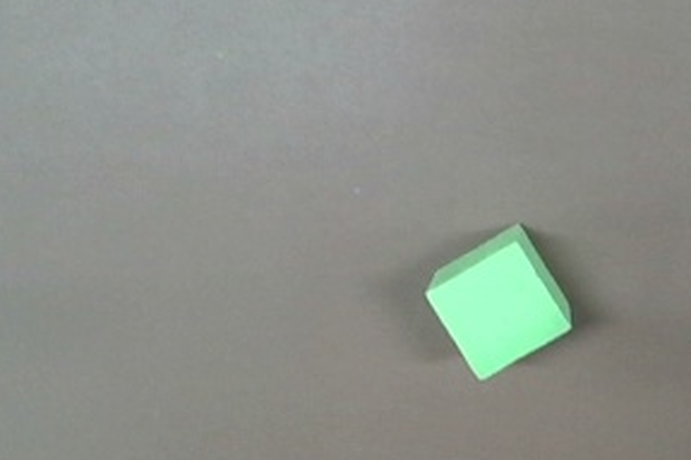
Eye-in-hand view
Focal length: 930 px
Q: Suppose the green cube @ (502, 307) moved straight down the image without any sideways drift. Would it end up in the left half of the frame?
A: no
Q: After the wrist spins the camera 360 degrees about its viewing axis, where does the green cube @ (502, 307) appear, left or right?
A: right
